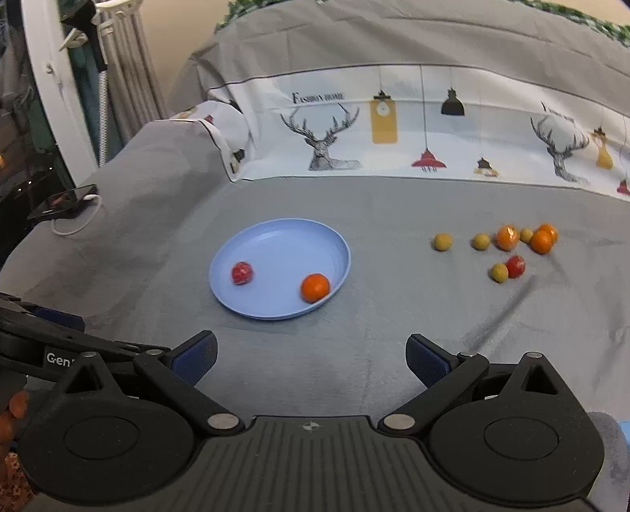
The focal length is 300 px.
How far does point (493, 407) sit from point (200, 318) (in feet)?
1.28

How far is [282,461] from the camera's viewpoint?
0.147ft

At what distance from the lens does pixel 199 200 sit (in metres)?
0.58

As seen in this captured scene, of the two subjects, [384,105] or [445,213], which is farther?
[384,105]

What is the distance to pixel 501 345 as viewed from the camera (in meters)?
0.28

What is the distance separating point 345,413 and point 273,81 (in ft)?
2.43

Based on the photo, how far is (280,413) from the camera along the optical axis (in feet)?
0.92

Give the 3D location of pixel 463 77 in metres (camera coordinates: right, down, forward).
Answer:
(0.343, -0.416, 0.542)

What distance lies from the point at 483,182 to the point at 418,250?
28.2 centimetres

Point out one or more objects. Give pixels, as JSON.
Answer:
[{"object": "green checked cloth", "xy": [575, 13]}]

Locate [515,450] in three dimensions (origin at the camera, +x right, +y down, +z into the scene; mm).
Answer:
(40, 38, 40)

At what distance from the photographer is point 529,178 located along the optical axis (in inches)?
21.72

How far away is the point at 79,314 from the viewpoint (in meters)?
0.31

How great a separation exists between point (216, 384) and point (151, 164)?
1.334 ft

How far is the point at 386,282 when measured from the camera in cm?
40.1

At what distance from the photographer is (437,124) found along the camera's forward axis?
0.63 m

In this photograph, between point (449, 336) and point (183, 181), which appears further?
point (183, 181)

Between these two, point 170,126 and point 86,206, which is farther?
point 170,126
